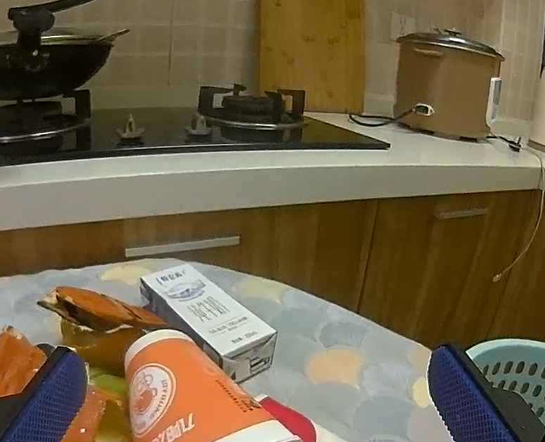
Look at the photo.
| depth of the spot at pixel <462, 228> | 29.9 in |
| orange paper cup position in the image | <196, 440> |
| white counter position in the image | <118, 187> |
